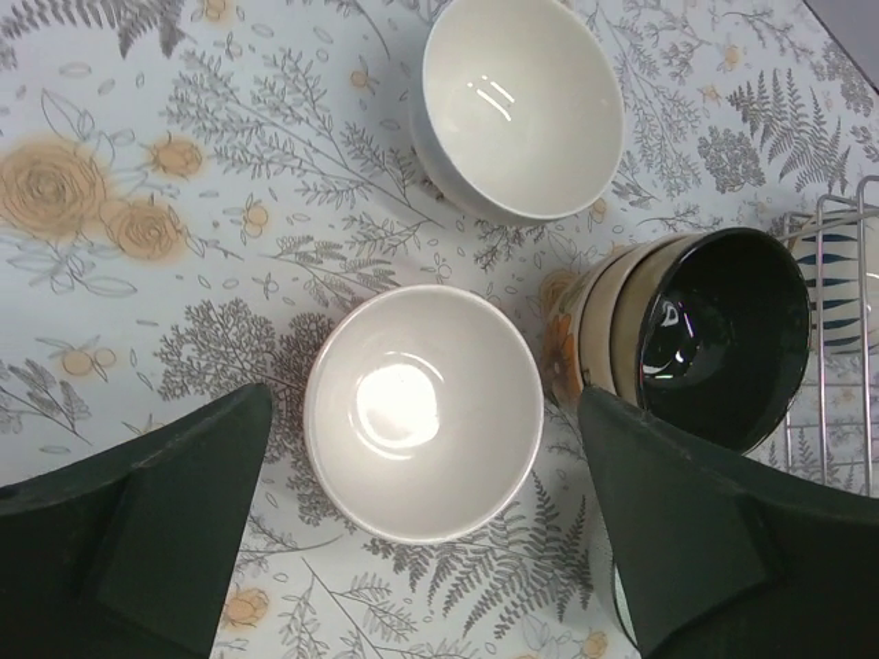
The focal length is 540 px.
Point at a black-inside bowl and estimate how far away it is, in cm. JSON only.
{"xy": [724, 328], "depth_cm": 28.7}
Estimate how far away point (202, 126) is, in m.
0.263
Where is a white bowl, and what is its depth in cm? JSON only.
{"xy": [426, 398], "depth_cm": 28.9}
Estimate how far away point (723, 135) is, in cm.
41.1
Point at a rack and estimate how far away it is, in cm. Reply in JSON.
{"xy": [822, 225], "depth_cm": 36.4}
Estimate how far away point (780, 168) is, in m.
0.437
